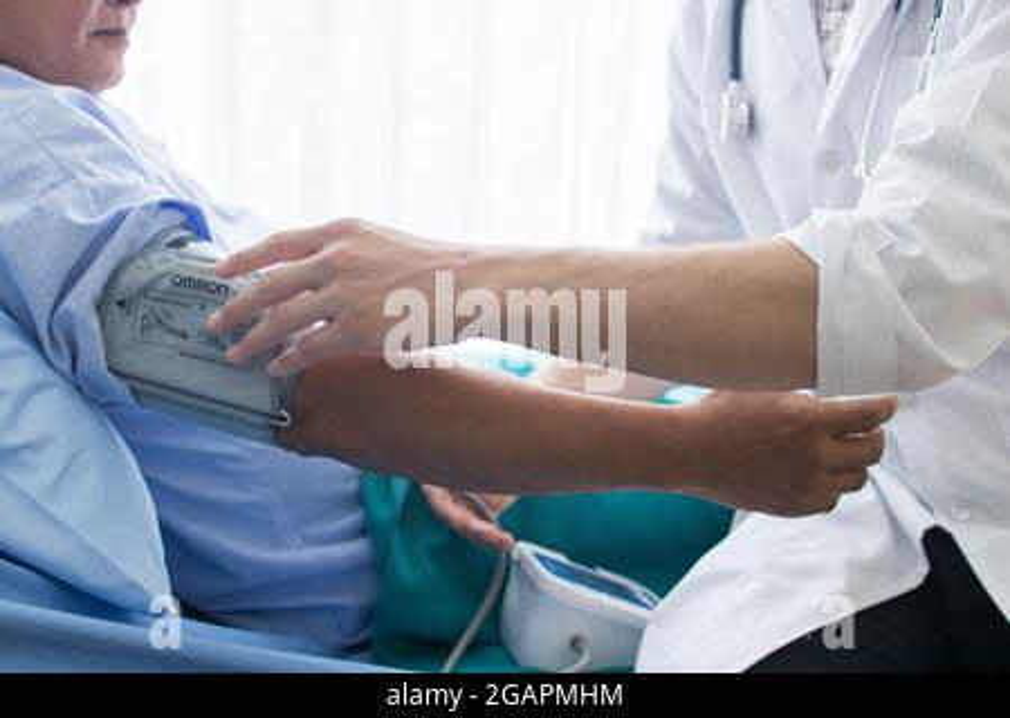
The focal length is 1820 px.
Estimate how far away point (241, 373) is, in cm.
110.6
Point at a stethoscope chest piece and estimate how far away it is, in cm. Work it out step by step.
Pixel: (737, 113)
Endpoints: (732, 140), (737, 81)
Apparent size = √((737 − 732)² + (140 − 81)²) = 59 px
Physical size ≈ 4.3 cm
Distance from the camera = focal length × physical size / apparent size = 1820 × 4.3 / 59 = 132.6 cm
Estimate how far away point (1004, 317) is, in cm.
102.8
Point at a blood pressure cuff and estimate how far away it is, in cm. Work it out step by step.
Pixel: (182, 342)
Endpoints: (129, 259), (261, 440)
Apparent size = √((261 − 129)² + (440 − 259)²) = 224 px
Physical size ≈ 13.7 cm
Distance from the camera = focal length × physical size / apparent size = 1820 × 13.7 / 224 = 111.3 cm
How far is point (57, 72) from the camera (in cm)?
124.6
